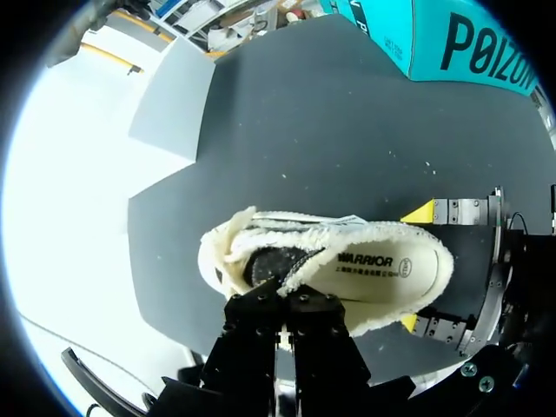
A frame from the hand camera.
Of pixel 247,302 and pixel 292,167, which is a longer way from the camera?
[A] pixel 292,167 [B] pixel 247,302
[A]
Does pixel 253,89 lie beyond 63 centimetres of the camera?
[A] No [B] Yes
[A]
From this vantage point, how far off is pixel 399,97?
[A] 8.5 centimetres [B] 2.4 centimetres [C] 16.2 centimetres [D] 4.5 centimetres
[C]
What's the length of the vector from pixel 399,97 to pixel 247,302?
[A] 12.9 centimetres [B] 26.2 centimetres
[B]
